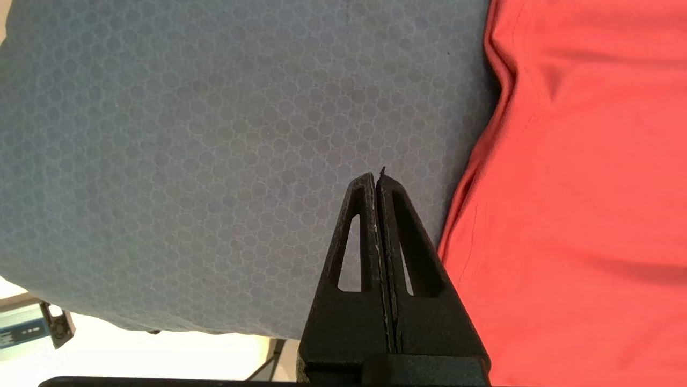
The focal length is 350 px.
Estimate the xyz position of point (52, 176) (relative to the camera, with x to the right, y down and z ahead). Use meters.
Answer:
(-0.146, -0.011, 0.173)

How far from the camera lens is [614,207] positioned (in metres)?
0.214

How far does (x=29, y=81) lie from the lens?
0.167m

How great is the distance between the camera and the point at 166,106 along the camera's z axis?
0.166m

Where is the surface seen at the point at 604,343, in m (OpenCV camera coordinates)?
(0.185, 0.103, 0.246)

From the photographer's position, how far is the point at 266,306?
0.665 feet

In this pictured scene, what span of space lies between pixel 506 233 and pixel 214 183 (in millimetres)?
177

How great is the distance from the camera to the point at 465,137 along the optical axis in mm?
184

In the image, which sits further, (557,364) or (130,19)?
(557,364)

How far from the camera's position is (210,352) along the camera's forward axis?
76.8 centimetres

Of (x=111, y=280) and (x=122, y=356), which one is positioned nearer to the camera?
(x=111, y=280)

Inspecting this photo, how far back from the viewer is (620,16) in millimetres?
182

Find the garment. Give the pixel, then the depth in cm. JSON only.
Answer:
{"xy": [580, 188], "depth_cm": 20.9}

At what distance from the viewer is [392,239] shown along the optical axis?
0.098 meters

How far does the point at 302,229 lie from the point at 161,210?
0.234 ft

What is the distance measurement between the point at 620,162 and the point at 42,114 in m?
0.311

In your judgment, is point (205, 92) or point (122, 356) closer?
point (205, 92)

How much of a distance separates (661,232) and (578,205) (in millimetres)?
56

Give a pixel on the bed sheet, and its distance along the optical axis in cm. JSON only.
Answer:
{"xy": [215, 135], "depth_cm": 16.8}
